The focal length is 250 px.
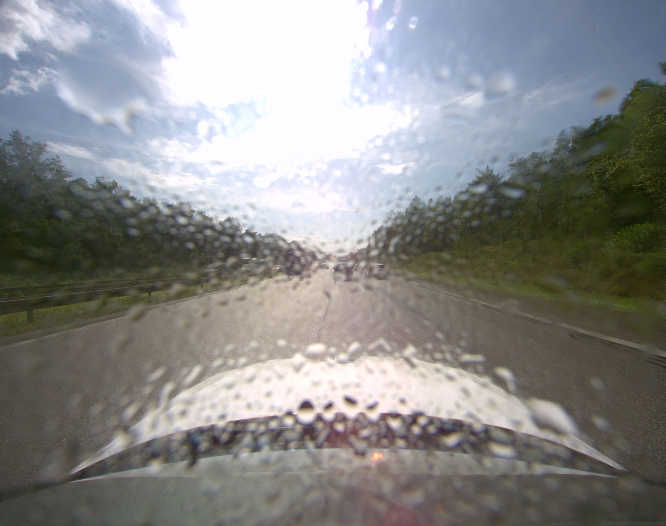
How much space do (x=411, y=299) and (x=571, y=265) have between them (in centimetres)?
1024

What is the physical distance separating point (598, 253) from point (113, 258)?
2181 inches

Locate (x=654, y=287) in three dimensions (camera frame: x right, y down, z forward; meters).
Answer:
(11.78, 0.95, 9.26)

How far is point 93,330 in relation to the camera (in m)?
5.99

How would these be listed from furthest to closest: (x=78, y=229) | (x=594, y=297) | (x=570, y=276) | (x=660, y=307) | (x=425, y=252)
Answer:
(x=425, y=252) > (x=78, y=229) > (x=570, y=276) > (x=594, y=297) > (x=660, y=307)

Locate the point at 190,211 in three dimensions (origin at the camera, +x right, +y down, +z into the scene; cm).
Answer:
(-3663, -1234, 6203)

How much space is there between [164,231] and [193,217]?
1220 cm

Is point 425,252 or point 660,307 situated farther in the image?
point 425,252

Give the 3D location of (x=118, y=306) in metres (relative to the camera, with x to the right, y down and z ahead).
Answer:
(-7.35, 1.50, 8.35)

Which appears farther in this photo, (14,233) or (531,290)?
(14,233)

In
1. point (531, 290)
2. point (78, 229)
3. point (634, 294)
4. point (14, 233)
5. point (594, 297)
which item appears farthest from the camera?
point (78, 229)

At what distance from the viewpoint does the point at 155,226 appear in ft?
181

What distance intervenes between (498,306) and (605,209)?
1395 cm

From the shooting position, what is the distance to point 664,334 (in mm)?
5032

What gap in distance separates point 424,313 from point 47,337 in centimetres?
913

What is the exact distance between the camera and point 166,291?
44.6ft

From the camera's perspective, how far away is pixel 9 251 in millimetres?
26027

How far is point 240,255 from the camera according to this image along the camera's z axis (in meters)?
75.8

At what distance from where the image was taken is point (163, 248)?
50009 mm

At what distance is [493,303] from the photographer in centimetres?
890

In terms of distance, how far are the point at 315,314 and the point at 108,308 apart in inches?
267

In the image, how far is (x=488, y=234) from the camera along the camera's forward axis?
28412 mm

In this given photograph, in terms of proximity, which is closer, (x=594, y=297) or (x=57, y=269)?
(x=594, y=297)
